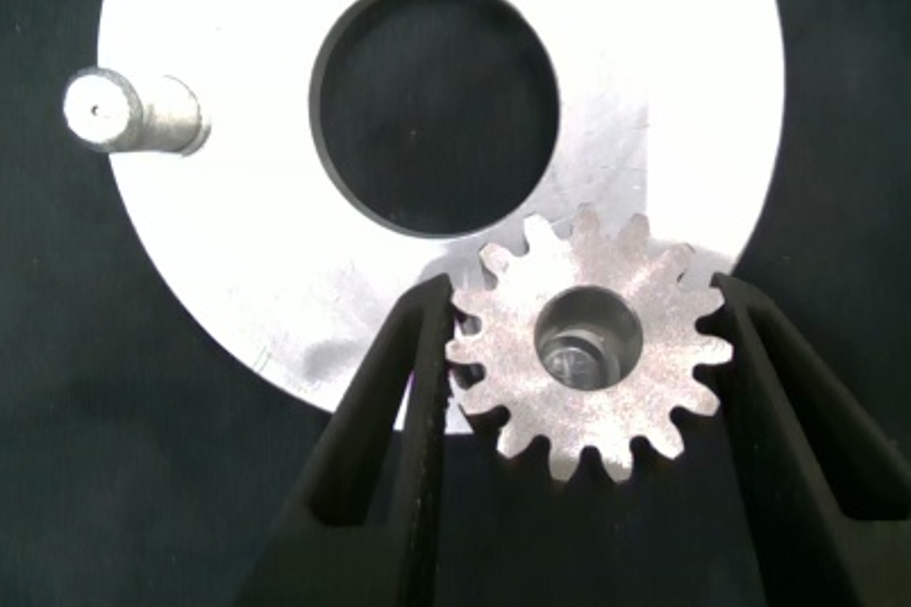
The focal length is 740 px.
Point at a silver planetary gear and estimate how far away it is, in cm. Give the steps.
Pixel: (587, 346)
Opposite edges: (585, 450), (594, 211)
Size in the image = √((594 − 585)² + (450 − 211)²) = 239 px
Physical size ≈ 3.5 cm
Depth = focal length × physical size / size in the image = 740 × 3.5 / 239 = 10.8 cm
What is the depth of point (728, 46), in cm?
14.1
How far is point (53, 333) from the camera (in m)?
0.172
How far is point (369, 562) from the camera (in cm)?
7.2
